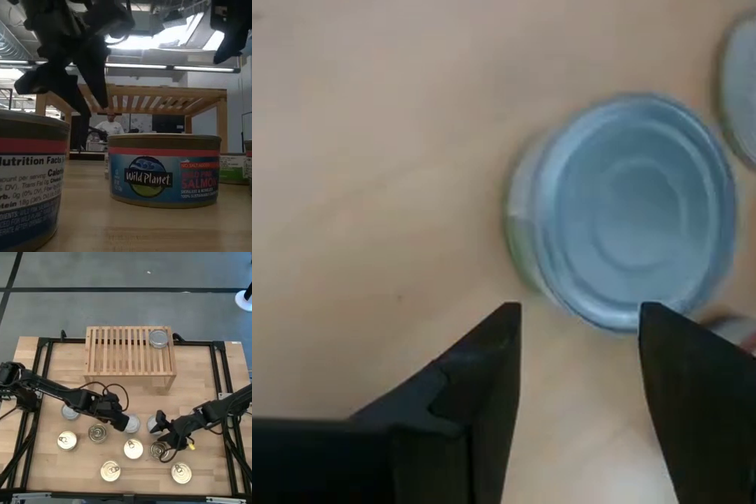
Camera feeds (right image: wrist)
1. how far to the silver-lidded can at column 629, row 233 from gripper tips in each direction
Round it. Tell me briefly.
Roughly 3 cm to the right, 0 cm up and 6 cm forward.
